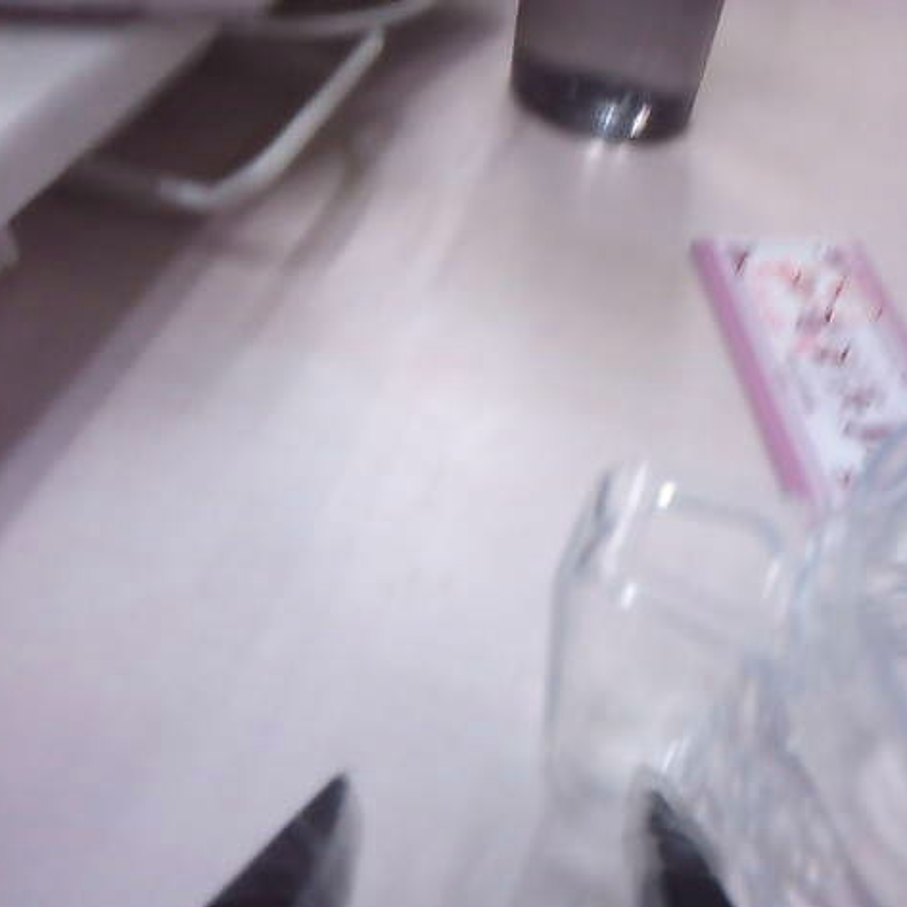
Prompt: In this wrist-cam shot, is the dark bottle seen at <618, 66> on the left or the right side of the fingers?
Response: Right.

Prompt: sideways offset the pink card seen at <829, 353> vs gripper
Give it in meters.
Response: 0.083m to the right.

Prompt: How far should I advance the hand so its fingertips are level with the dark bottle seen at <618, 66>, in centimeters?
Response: Approx. 26.1cm.

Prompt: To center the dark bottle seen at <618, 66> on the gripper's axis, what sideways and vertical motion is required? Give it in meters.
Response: 0.021m to the right, then 0.053m up.

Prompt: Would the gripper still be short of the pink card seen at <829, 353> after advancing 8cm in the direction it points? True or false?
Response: True.

